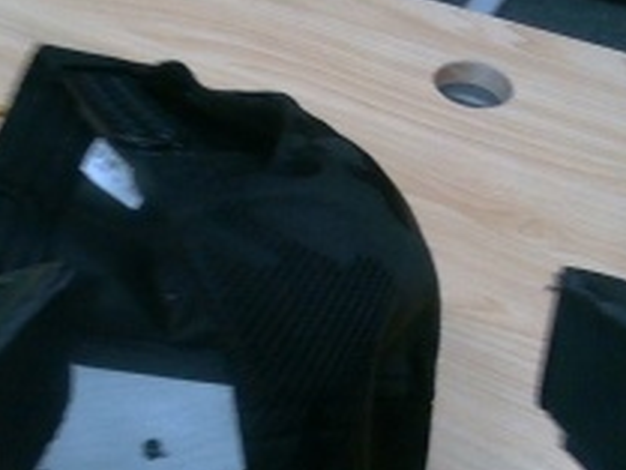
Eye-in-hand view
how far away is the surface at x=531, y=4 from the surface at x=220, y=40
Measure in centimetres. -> About 149.1 cm.
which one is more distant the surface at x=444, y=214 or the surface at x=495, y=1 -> The surface at x=495, y=1.
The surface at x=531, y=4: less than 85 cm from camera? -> Nope.
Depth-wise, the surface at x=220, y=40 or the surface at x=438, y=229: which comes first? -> The surface at x=438, y=229.
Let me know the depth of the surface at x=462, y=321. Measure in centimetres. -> About 30.9 cm.
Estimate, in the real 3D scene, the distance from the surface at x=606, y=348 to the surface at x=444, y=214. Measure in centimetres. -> About 26.9 cm.
